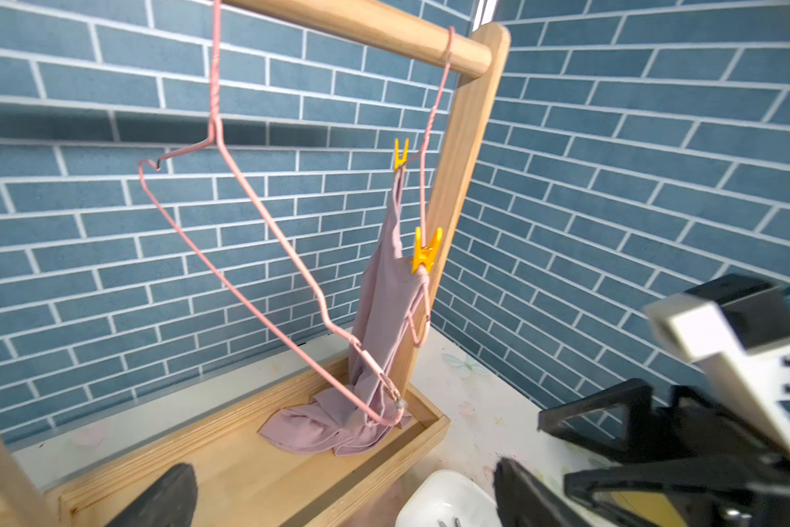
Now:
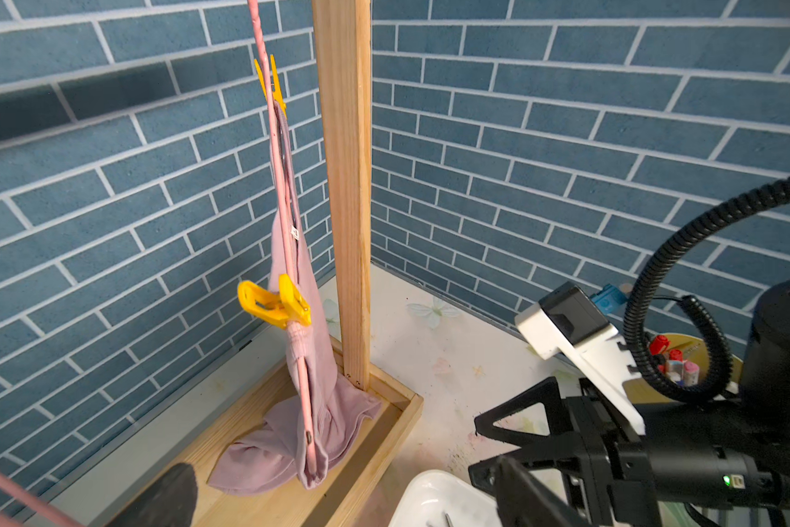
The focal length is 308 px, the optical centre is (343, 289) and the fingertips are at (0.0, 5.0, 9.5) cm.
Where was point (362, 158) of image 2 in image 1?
[455, 211]
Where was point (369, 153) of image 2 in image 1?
[460, 208]
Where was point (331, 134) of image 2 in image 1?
[438, 191]
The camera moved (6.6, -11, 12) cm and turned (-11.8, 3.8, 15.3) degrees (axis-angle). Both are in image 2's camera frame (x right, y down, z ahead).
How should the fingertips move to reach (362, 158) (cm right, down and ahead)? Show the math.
Match in image 1: (455, 211)
Lens distortion: small
Corrected for the turn = (455, 211) rotated by (11.8, -3.8, -15.3) degrees = (406, 115)
Parallax in x = 406 - 362 = 44 px
Pixels from centre = 406 - 343 = 63 px
Depth = (focal length × move right - pixels from centre × move ahead) / parallax = (308 × 6.6 - 63 × 12) / 44 = (2032.8 - 756) / 44 = 1276.8 / 44 = 29.0 cm
Right of the camera ≈ 1.8 cm
Down from the camera ≈ -11.6 cm
Offset = (right, down, depth) - fingertips = (1.8, -11.6, 29.0) - (0.0, 5.0, 9.5) = (1.8, -16.6, 19.5) cm
Between the fingers? no
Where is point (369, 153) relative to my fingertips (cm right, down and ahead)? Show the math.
Match in image 1: (460, 208)
Lens distortion: small
Corrected for the turn = (460, 208) rotated by (11.8, -3.8, -15.3) degrees = (411, 110)
Parallax in y = 110 - 153 = -43 px
Pixels from centre = 110 - 289 = -179 px
Depth = (focal length × move down - pixels from centre × move ahead) / parallax = (308 × (-11) - (-179) × 12) / (-43) = (-3388 - (-2148)) / (-43) = -1240 / (-43) = 28.8 cm
Right of the camera ≈ 2.4 cm
Down from the camera ≈ -11.9 cm
Offset = (right, down, depth) - fingertips = (2.4, -11.9, 28.8) - (0.0, 5.0, 9.5) = (2.4, -16.9, 19.3) cm
Between the fingers? no
